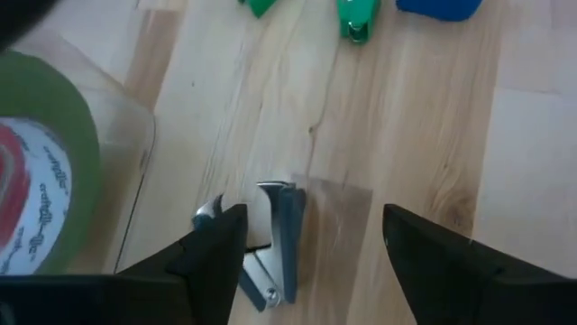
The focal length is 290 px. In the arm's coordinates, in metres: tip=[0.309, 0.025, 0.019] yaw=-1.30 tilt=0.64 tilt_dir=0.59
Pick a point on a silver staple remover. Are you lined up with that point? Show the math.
Silver staple remover: pixel (277, 244)
Where the gripper would land if lowered vertically: (327, 221)
Offset right in the picture: about -0.019 m
Offset up in the picture: about -0.010 m
Picture right, in the arm's axes = (cos(yaw), sin(yaw)) = (cos(-1.30), sin(-1.30)) = (0.267, -0.964)
Picture up, in the arm's axes = (-sin(yaw), cos(yaw)) = (0.964, 0.267)
Move = offset right * picture right + offset up * picture up = -0.019 * (0.267, -0.964) + (-0.010) * (0.964, 0.267) = (-0.015, 0.016) m
Target = tip + move = (0.309, 0.025) + (-0.015, 0.016) = (0.294, 0.041) m
Distance to move = sqrt((-0.015)^2 + 0.016^2) = 0.022 m
Lined up (within 0.02 m)? 0.022 >= 0.02, so no
